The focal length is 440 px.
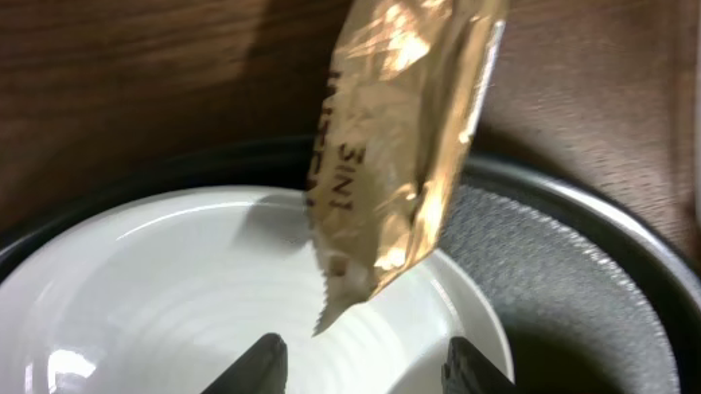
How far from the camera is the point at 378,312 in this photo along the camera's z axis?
0.530ft

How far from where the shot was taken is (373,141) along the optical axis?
0.114m

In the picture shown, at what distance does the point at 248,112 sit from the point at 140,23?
0.129 ft

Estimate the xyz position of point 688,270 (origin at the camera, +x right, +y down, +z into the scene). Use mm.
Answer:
(118, 26, 148)

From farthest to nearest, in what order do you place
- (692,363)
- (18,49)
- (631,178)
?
(692,363)
(631,178)
(18,49)

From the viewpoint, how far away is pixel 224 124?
5.56 inches

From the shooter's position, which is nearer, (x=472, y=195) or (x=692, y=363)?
(x=472, y=195)

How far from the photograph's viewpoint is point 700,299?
15.3 centimetres

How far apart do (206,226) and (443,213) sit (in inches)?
2.97

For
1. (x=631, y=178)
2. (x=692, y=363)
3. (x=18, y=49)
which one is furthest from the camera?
(x=692, y=363)

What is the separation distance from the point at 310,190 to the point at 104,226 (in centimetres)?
6.4

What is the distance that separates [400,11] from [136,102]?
85mm

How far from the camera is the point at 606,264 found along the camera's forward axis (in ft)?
0.532

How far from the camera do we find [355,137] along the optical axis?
0.374ft

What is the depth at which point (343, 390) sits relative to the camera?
0.575ft

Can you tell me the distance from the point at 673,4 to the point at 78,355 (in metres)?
0.236

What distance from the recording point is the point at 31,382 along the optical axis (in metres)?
0.153

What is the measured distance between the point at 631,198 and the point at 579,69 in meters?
0.056

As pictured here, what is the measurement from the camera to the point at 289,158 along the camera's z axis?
4.85 inches

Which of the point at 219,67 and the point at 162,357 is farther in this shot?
the point at 162,357

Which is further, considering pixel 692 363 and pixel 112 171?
pixel 692 363

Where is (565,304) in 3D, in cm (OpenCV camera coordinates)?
(8.5, 4.3, 17.0)

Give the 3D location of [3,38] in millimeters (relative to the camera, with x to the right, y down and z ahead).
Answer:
(-100, -46, 128)
